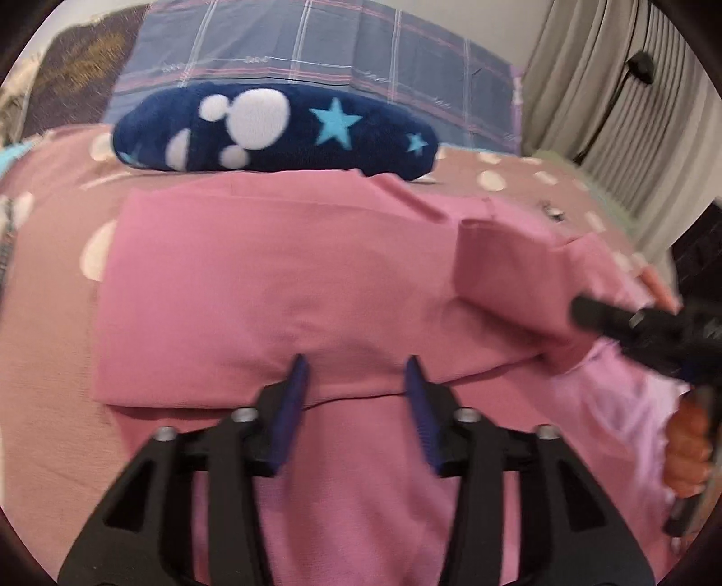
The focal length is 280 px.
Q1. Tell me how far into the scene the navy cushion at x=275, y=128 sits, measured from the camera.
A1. About 221 millimeters from the camera.

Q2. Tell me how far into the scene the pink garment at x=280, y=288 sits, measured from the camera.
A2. About 128 millimeters from the camera.

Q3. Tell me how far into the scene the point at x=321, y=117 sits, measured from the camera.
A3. About 232 millimeters from the camera.

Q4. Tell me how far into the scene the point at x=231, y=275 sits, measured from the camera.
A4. About 124 millimeters from the camera.

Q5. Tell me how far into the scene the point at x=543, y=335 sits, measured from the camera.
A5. About 141 millimeters from the camera.

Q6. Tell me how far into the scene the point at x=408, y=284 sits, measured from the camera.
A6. About 151 millimeters from the camera.

